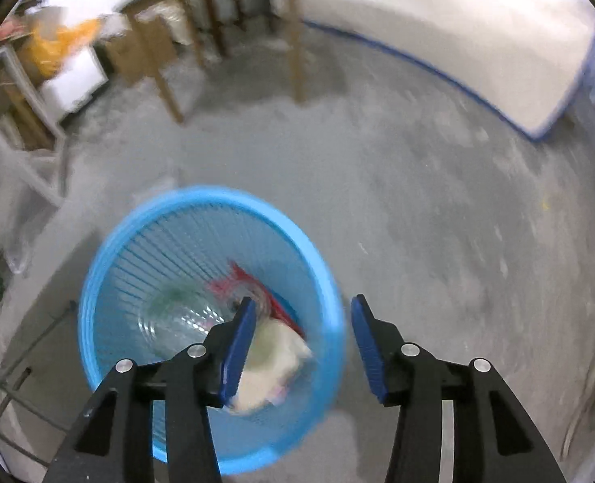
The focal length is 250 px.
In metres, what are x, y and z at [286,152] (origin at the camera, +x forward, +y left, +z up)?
(0.527, 0.024, 0.197)

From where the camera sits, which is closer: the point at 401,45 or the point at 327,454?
the point at 327,454

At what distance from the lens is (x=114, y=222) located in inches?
19.26

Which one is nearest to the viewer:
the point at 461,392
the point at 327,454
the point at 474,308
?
the point at 461,392

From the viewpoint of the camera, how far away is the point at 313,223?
0.454m

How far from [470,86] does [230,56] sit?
920mm

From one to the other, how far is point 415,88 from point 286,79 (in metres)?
0.412

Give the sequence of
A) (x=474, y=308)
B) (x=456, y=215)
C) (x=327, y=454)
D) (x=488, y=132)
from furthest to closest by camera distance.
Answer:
1. (x=488, y=132)
2. (x=456, y=215)
3. (x=474, y=308)
4. (x=327, y=454)

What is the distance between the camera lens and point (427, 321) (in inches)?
14.60

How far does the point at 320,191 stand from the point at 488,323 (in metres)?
0.429

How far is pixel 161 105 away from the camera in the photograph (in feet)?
2.192

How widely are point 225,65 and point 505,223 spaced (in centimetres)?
102.5

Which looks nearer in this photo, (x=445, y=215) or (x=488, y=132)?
(x=445, y=215)

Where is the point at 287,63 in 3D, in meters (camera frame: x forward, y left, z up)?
(0.703, 0.039, 0.618)

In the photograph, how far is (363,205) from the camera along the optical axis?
46.3 cm

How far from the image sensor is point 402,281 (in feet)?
1.317

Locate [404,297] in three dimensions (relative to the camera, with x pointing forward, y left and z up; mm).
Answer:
(391, -182, -96)

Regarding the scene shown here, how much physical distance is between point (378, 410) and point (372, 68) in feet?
3.095

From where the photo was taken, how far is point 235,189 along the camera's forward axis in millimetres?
496

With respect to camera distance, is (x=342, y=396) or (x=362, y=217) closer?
(x=342, y=396)

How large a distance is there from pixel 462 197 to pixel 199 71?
0.973 metres

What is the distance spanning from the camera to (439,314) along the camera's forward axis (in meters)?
0.373

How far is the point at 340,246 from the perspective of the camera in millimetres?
434
